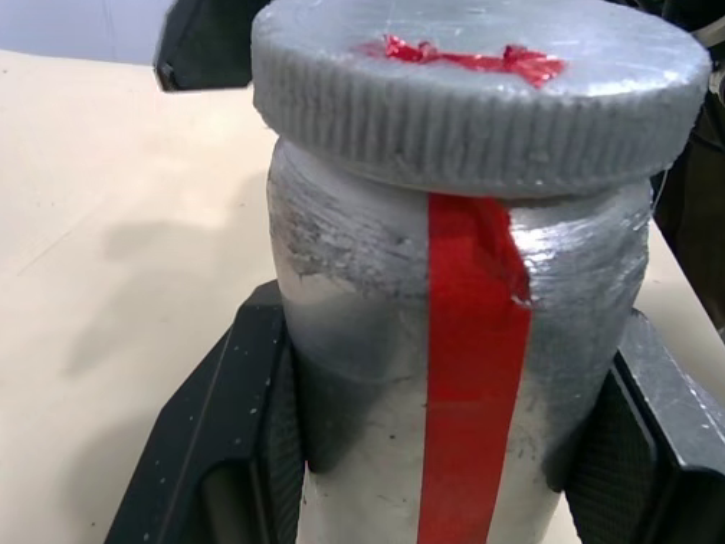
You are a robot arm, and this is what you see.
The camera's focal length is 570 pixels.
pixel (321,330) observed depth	6 centimetres.
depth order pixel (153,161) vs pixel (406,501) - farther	Pixel (153,161).
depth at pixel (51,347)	28 centimetres.
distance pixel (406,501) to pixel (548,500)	2 centimetres.
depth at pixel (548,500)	8 centimetres.
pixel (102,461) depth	23 centimetres.
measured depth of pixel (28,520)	21 centimetres.
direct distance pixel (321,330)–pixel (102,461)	21 centimetres.
